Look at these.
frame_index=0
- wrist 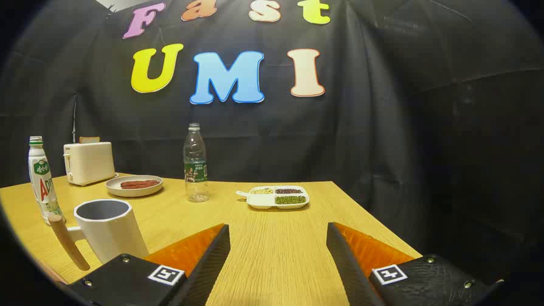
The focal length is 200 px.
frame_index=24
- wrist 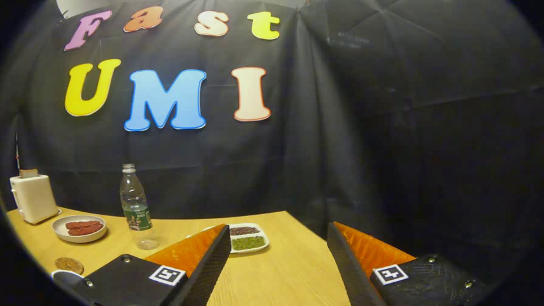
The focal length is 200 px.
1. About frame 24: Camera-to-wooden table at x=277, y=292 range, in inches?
The image puts the wooden table at x=277, y=292 at a depth of 9.1 inches.
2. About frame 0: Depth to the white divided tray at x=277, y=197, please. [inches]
Measured from the camera, the white divided tray at x=277, y=197 is 18.2 inches away.
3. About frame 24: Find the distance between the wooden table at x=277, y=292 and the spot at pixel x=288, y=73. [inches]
Straight-line distance, the wooden table at x=277, y=292 to the spot at pixel x=288, y=73: 37.2 inches.
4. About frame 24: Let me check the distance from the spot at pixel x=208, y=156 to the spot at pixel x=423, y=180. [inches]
The straight-line distance between the spot at pixel x=208, y=156 and the spot at pixel x=423, y=180 is 29.9 inches.
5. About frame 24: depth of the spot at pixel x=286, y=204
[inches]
From the look of it, the spot at pixel x=286, y=204 is 34.3 inches from the camera.
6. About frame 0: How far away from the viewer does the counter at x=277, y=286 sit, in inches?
Looking through the camera, the counter at x=277, y=286 is about 7.3 inches away.
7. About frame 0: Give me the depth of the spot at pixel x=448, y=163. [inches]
Seen from the camera, the spot at pixel x=448, y=163 lies at a depth of 16.8 inches.
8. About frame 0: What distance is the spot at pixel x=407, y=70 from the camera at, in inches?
The range from the camera to the spot at pixel x=407, y=70 is 20.8 inches.
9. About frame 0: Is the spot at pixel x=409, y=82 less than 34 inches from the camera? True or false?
True.
